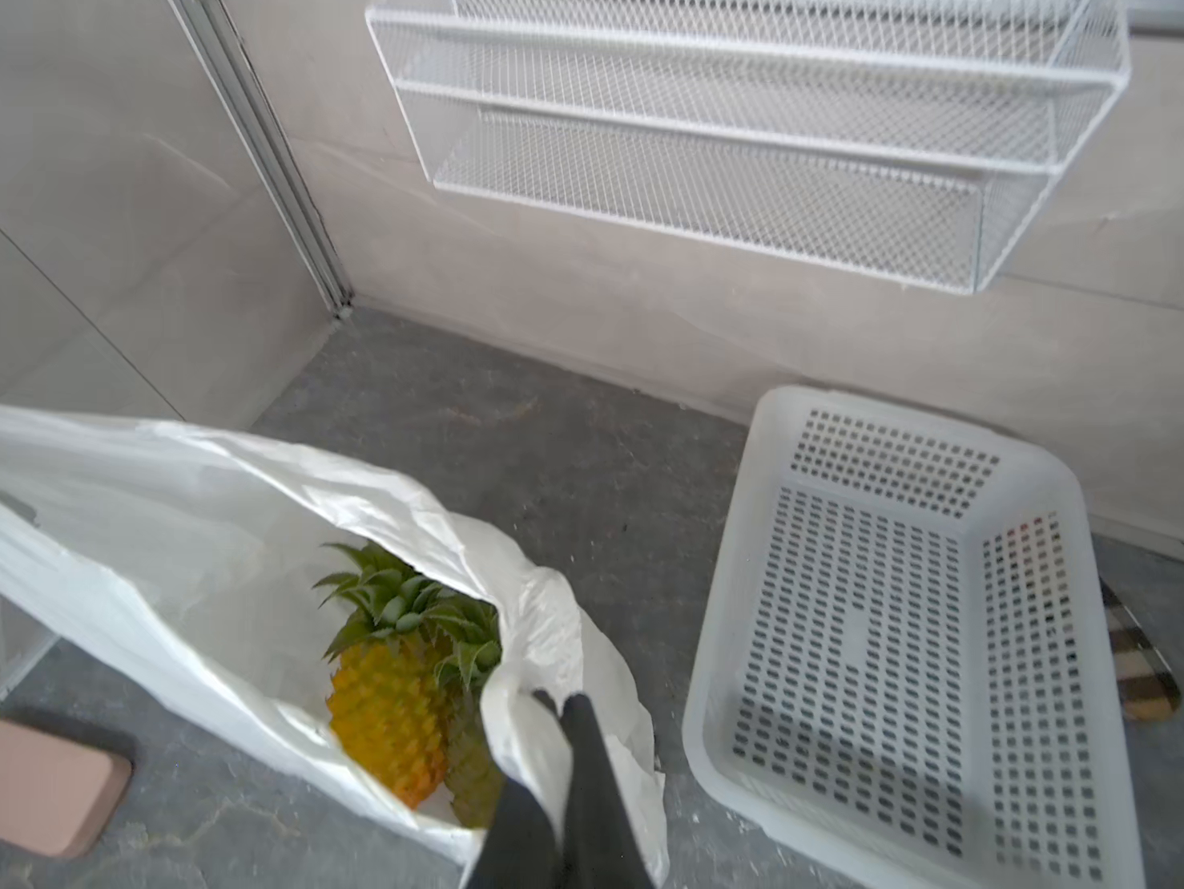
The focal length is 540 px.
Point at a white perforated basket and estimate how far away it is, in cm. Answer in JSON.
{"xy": [904, 717], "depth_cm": 45.4}
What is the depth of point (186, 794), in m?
0.47
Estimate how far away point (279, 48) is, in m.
0.59
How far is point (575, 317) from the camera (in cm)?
68.8
